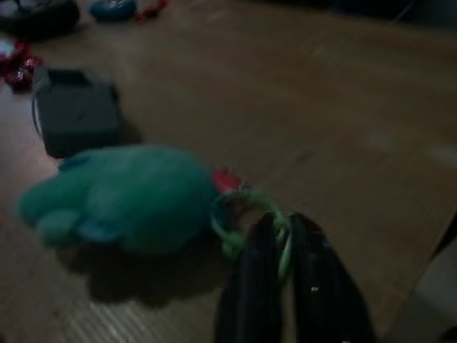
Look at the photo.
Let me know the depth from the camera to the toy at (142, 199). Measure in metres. 0.157 m
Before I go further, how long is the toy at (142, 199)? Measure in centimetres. 10.1 cm
